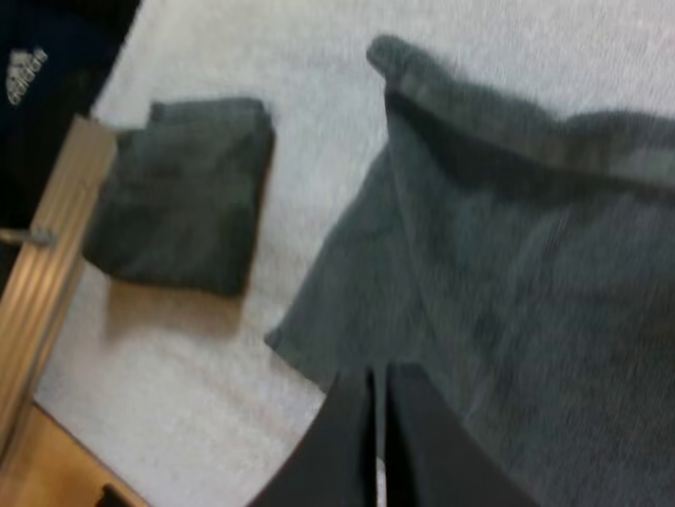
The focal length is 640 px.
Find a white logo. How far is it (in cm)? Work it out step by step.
Pixel: (26, 74)
Endpoints: (8, 65), (32, 80)
Span in the image = √((32 − 8)² + (80 − 65)²) = 28 px
Real span ≈ 3.0 cm
Depth = focal length × real span / span in the image = 640 × 3.0 / 28 = 68.6 cm
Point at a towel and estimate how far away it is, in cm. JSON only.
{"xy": [527, 275], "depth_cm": 34.2}
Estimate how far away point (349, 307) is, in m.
0.397
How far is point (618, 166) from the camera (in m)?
0.331
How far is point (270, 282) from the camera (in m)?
0.436
